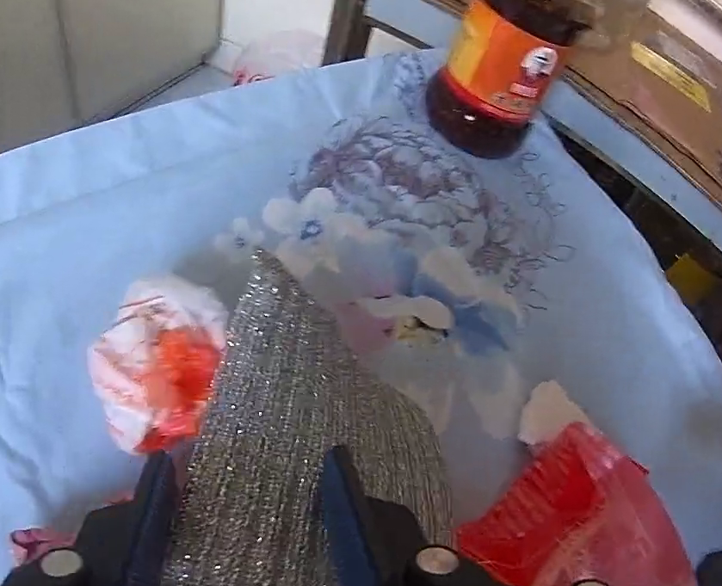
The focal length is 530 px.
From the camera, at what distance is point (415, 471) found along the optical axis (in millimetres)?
152

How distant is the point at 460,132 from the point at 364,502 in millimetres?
248

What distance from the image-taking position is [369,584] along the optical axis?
7.4 centimetres

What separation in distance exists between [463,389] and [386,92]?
0.594 ft

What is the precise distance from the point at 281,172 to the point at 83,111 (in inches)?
28.40

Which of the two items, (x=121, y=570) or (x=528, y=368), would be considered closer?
(x=121, y=570)

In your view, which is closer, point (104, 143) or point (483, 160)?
point (104, 143)

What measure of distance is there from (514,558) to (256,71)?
2.773ft

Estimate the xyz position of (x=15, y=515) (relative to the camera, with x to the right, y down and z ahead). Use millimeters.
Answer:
(-114, 75, 140)

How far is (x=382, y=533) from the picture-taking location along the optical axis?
8.5 cm

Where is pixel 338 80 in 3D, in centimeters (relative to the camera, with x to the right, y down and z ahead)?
(-0.9, -12.3, 29.1)

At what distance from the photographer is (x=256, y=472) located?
0.388 ft

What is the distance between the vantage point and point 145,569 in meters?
0.07

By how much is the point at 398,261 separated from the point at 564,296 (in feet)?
0.31

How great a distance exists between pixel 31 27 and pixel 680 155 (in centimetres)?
77.3

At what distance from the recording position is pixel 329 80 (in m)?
0.29

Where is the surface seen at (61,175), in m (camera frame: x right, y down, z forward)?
(-0.134, -0.057, 0.211)

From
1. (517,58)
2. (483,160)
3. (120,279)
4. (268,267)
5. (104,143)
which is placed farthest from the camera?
(483,160)

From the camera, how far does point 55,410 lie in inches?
6.43

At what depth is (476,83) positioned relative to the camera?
26.9cm

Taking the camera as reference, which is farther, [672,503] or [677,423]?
[677,423]

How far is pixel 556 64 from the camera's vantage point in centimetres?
25.0

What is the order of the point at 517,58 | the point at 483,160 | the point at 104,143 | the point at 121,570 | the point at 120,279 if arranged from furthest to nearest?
the point at 483,160
the point at 517,58
the point at 104,143
the point at 120,279
the point at 121,570
